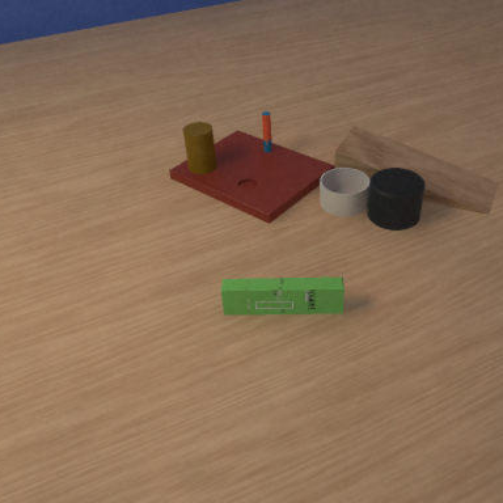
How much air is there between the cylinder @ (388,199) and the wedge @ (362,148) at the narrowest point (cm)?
0.8 cm.

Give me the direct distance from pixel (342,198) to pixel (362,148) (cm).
6.5 cm.

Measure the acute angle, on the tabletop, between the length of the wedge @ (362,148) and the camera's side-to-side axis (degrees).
27 degrees.

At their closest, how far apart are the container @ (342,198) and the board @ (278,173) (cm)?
1.2 cm.

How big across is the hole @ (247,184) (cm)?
1.6 cm.

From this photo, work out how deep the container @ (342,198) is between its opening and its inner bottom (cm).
1.9 cm.

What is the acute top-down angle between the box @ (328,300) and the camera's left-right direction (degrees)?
3 degrees.

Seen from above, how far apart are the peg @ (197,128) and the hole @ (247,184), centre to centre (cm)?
4.9 cm.

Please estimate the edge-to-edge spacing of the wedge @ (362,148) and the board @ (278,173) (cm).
0.4 cm.

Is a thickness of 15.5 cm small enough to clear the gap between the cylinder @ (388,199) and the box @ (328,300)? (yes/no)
No.

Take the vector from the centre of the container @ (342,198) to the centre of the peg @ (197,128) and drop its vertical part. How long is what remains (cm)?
12.6 cm.

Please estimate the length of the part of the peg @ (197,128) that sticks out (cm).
3.6 cm.

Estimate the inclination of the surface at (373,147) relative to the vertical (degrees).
77 degrees.

